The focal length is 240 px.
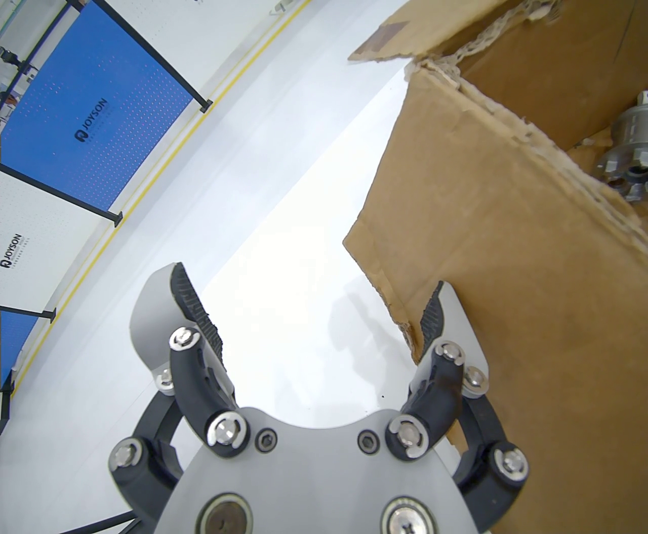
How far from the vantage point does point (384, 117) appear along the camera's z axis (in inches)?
12.56

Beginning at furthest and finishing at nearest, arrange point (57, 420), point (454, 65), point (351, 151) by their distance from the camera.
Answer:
1. point (57, 420)
2. point (351, 151)
3. point (454, 65)

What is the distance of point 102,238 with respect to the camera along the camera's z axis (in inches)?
92.55

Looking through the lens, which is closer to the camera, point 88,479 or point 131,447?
point 131,447

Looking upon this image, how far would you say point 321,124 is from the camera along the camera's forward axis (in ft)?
4.581

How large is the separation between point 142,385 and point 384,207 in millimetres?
1845

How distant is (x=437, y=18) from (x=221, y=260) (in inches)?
58.05

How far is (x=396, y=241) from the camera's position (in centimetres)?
14.0

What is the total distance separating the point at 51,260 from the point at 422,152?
11.150 ft

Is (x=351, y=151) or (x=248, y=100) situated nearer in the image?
(x=351, y=151)

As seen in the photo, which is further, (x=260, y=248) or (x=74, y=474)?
(x=74, y=474)

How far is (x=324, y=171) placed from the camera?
33.4cm

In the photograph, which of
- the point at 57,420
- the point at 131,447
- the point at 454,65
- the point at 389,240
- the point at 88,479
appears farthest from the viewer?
the point at 57,420

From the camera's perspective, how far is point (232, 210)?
5.029 feet

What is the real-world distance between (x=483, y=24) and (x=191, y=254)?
174.9 cm

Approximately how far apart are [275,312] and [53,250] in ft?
10.342

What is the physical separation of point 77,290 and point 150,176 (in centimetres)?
136.1

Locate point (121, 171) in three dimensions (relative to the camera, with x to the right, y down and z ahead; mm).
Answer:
(-1766, -927, 2128)

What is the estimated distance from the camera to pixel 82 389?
1.734 m

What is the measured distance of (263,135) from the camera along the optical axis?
1.624 m

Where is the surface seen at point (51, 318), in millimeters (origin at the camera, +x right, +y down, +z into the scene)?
(-2833, 502, 2423)

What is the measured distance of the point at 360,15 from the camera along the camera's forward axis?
158.8 centimetres

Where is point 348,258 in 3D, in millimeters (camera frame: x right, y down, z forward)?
(38, -15, 275)
